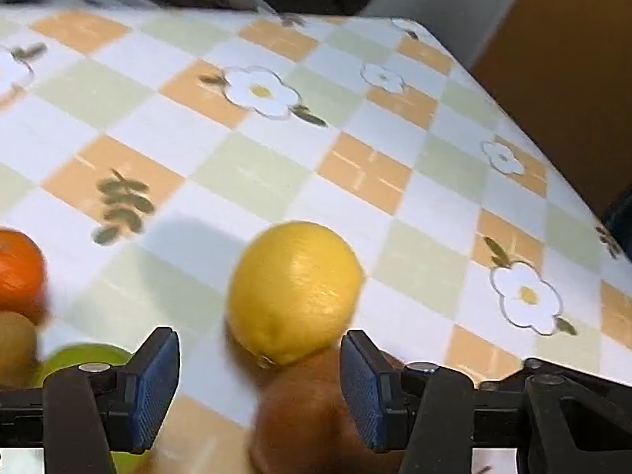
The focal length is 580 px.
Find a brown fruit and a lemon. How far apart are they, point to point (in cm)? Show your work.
Brown fruit: at (309, 445), depth ≈ 18.1 cm
Lemon: at (296, 284), depth ≈ 22.3 cm
Gap in the image plane ≈ 4.9 cm
Depth gap = 22.3 − 18.1 = 4.2 cm
Straight-line distance = √(gap in the image plane² + depth gap²) = √(4.9² + 4.2²) = 6.5 cm
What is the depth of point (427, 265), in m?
0.324
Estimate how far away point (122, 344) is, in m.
0.236
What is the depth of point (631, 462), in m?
0.061
